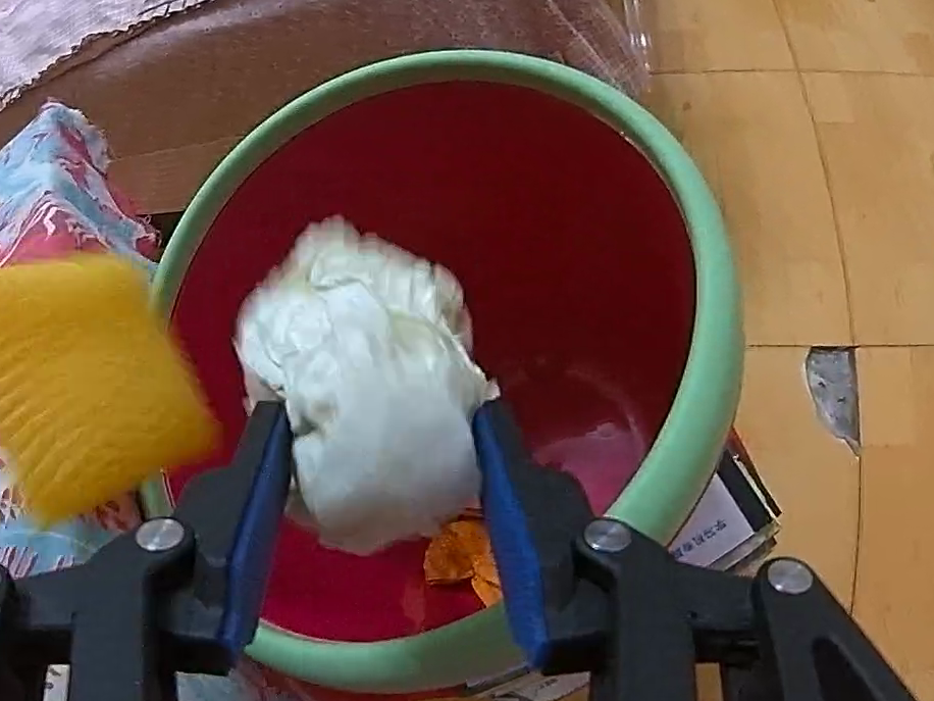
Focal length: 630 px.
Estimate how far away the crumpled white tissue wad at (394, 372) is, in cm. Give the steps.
True size ~ 3.7 cm
Edge pixels: (287, 409), (471, 346)
Size in pixels = sqrt((471 - 287)**2 + (409 - 346)**2) = 194 px
Depth = focal length * true size / size in pixels = 630 * 3.7 / 194 = 12.0 cm
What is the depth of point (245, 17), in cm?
63.5
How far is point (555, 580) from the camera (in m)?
0.071
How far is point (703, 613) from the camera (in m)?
0.065
